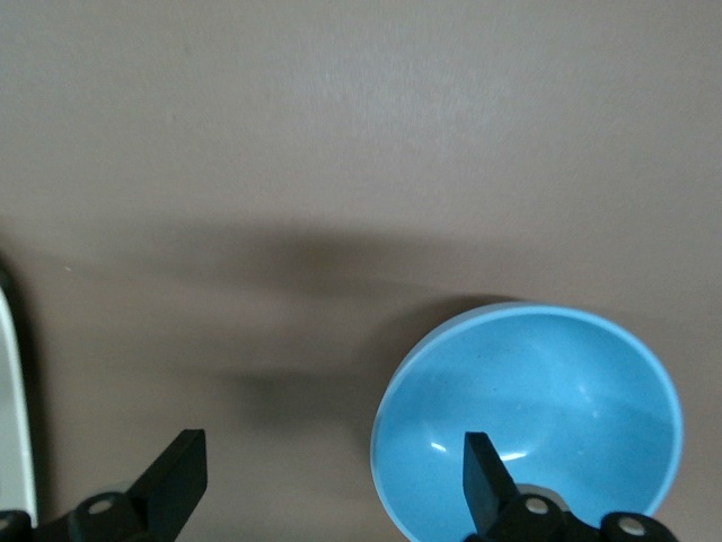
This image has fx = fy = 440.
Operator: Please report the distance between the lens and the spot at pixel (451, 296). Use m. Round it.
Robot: 0.23
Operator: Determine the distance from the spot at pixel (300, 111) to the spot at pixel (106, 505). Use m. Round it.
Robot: 0.17
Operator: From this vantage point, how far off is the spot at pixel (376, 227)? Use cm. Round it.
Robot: 22
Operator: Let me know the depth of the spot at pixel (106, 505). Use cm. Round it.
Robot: 10
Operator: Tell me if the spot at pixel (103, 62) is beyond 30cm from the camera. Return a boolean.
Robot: False
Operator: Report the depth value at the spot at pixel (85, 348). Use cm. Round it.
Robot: 24
